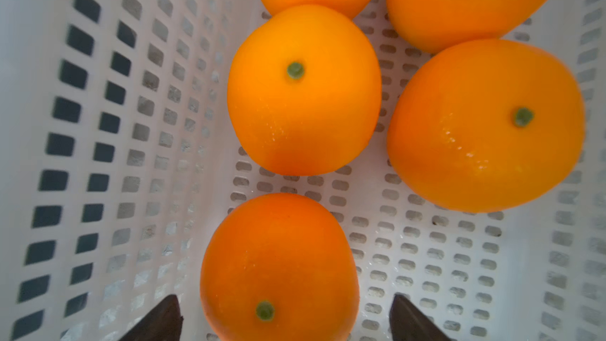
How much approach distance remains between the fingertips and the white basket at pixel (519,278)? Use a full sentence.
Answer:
The approach depth from the fingertips to the white basket at pixel (519,278) is about 3.8 cm.
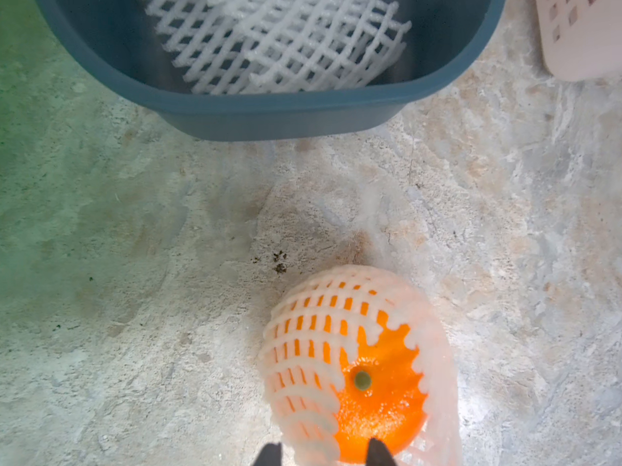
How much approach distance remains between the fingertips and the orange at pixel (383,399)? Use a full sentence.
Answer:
The approach depth from the fingertips to the orange at pixel (383,399) is about 2.4 cm.
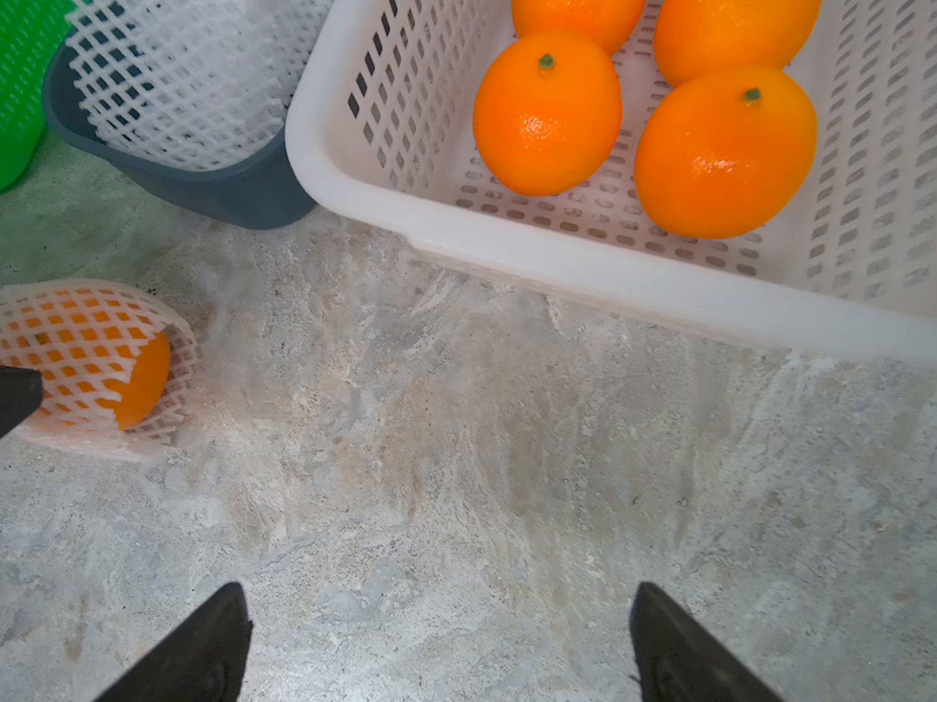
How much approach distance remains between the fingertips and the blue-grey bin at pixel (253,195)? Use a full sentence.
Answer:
The approach depth from the fingertips to the blue-grey bin at pixel (253,195) is about 18.4 cm.
